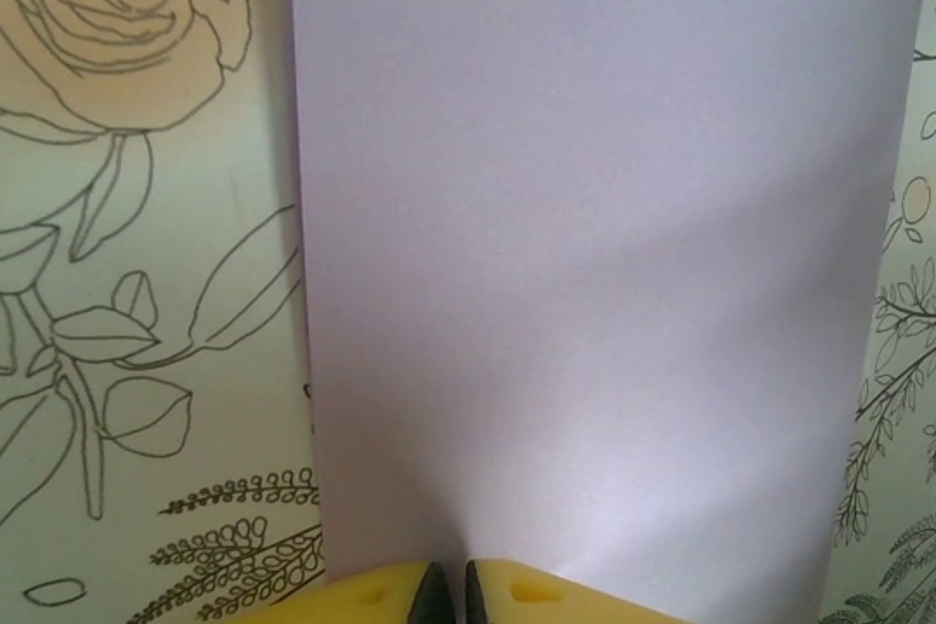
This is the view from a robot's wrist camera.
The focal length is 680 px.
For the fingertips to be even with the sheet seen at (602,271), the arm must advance 0.8 inches.
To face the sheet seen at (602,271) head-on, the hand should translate 0.9 inches to the right and 1.5 inches up.
